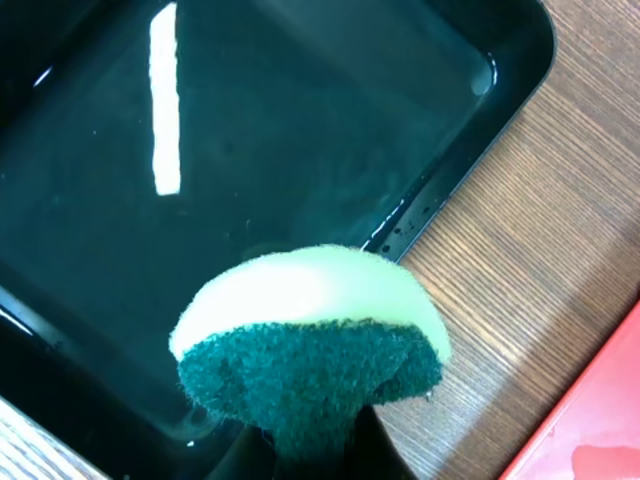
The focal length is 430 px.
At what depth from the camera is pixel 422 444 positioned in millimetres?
226

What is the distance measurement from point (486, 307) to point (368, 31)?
0.513ft

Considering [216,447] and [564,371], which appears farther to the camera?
[564,371]

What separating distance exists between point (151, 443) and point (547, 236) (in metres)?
0.228

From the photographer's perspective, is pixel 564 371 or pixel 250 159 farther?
pixel 564 371

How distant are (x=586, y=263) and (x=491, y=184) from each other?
70 mm

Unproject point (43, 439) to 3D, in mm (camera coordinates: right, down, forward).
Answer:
(-132, 95, 203)

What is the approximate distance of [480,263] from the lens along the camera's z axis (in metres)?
0.231

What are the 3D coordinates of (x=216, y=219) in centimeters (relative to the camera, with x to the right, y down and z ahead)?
(-5.1, -1.0, 21.1)

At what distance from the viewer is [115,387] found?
0.205m

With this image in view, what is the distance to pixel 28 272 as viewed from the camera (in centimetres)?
20.1

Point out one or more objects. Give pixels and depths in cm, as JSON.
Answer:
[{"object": "sponge", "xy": [310, 334], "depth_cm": 6.1}]

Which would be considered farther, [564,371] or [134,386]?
[564,371]

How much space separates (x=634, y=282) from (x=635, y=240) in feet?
0.076

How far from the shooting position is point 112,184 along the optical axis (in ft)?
0.675

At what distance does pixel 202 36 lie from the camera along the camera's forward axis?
21.1 centimetres

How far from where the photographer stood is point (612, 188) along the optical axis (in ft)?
0.791

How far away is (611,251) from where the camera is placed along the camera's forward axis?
9.47 inches
